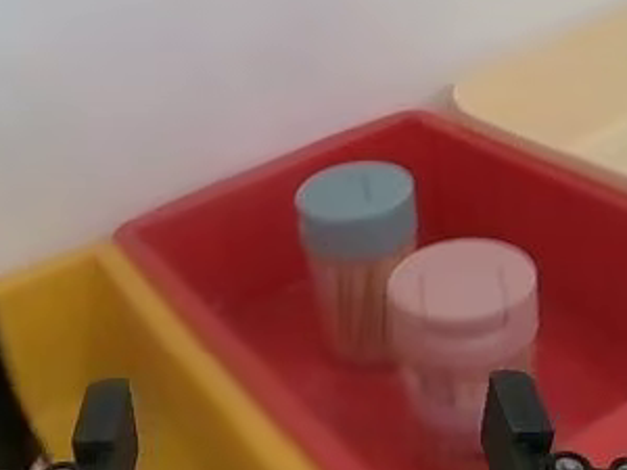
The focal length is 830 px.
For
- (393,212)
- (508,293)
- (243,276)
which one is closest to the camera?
(508,293)

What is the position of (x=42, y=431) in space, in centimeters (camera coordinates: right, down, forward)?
(-12.4, 9.0, 36.5)

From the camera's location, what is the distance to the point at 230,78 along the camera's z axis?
402 millimetres

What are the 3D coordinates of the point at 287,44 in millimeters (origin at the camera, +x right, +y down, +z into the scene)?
(-13, -92, 414)

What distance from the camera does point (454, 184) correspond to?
0.422 meters

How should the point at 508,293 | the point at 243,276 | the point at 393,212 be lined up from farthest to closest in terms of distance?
the point at 243,276, the point at 393,212, the point at 508,293

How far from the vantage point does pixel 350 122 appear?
0.450 meters

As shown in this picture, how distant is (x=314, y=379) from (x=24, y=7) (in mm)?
199

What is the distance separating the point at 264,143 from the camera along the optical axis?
423 mm

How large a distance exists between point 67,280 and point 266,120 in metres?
0.128

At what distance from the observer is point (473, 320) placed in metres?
0.276

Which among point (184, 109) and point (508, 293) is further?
point (184, 109)

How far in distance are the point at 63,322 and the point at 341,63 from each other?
0.192m

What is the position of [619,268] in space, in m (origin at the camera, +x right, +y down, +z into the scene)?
(0.127, 0.014, 0.345)

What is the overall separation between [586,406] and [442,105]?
0.211 meters

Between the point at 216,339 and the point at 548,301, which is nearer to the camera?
the point at 216,339

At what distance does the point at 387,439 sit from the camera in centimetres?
33.4

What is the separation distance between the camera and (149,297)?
1.097ft

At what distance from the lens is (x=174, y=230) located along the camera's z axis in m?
0.394

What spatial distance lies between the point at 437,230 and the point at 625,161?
0.158 m

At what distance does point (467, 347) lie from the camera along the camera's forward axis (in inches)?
10.86

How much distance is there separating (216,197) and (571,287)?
0.171 meters

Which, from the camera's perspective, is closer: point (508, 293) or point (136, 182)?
point (508, 293)
